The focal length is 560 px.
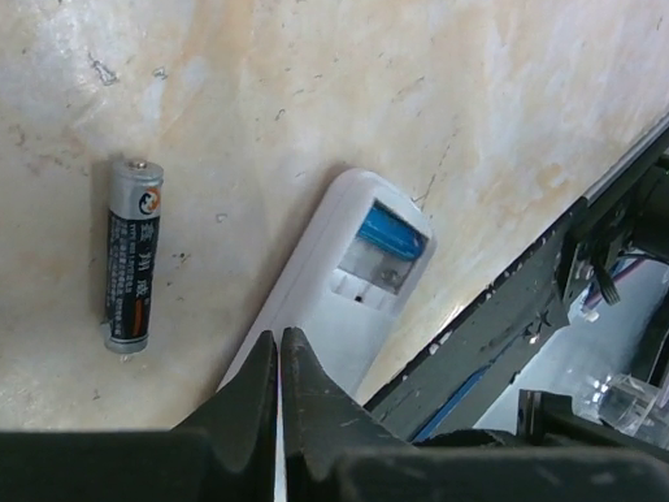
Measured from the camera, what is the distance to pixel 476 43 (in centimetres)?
18.9

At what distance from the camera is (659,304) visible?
2.505ft

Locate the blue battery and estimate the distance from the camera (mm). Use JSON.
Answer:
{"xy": [389, 234], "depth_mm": 177}

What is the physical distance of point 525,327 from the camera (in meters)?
0.360

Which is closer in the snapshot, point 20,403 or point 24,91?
point 24,91

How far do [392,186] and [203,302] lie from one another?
0.234ft

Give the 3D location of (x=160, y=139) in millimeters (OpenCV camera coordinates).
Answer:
(-36, -23, 115)

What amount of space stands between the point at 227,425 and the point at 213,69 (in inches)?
2.92

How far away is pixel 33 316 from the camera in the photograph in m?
0.109

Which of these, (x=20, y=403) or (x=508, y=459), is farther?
(x=20, y=403)

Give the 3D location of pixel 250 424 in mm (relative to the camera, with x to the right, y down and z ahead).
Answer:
(-13, 26, 83)

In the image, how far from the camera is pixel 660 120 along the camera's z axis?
1.322ft

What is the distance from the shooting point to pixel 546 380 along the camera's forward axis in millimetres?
472

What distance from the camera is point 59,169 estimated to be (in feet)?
0.330

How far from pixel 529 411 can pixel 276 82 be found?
15.2 centimetres

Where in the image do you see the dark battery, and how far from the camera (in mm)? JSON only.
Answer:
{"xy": [131, 254], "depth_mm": 110}

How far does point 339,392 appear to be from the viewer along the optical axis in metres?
0.100

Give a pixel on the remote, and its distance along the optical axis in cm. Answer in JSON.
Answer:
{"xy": [329, 298], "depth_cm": 16.3}

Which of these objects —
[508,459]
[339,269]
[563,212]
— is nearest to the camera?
[508,459]

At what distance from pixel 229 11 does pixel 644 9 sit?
0.256 meters
